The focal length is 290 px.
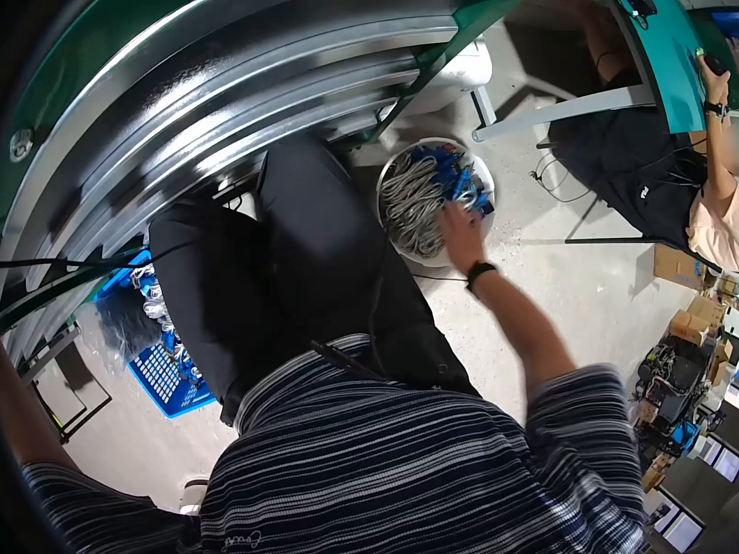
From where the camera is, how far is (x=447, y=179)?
0.583 metres

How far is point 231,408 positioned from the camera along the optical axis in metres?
0.367

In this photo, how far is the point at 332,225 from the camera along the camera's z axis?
1.261ft

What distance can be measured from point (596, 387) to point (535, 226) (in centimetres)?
101.1

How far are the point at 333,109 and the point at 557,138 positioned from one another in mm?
1001

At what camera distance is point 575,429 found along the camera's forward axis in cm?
17.9

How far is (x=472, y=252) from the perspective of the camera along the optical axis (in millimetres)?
524

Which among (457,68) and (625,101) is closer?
(625,101)

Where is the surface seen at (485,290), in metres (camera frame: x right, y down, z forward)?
(0.200, 0.023, 0.463)

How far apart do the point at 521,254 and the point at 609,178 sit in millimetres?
493

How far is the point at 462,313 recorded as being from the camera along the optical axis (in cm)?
107.0

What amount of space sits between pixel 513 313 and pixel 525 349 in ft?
0.200

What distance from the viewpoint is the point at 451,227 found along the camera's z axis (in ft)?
1.760

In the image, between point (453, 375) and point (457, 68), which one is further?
point (457, 68)

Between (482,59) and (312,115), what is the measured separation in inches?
17.35

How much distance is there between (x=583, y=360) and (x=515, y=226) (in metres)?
1.009

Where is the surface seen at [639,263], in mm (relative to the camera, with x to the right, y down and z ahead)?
(1770, -96, 1239)

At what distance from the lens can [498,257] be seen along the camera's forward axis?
103.7 centimetres

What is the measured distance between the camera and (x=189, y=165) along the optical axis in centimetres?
34.3

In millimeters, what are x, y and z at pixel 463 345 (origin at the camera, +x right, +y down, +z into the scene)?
(386, 289, 1119)
